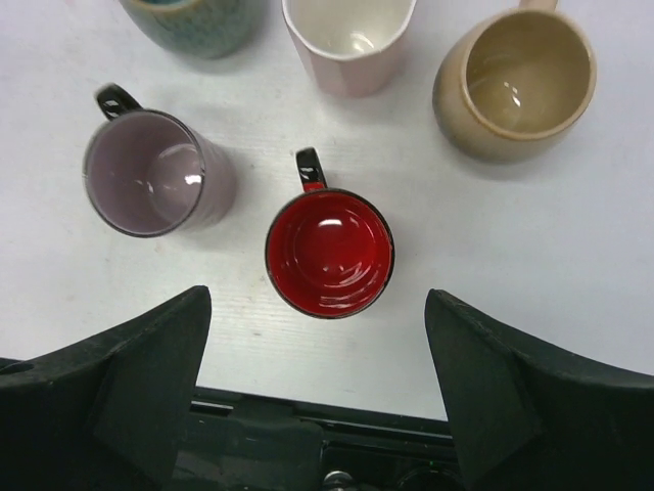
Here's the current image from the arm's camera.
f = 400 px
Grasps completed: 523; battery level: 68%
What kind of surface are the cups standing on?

They are on a white, slightly marked tabletop.

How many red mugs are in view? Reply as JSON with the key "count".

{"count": 1}

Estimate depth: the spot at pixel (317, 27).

~34.0 centimetres

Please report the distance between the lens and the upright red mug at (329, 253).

~34.9 centimetres

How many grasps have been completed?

523 grasps

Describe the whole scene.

Several mugs and cups of different colours stand on a pale surface, seen from above. A red one with a black rim is near the middle, with a mauve one to its left, a tan one at the upper right, and a pale pink one and a teal one cut off by the top edge. Two dark gripper fingers reach in from the lower corners.

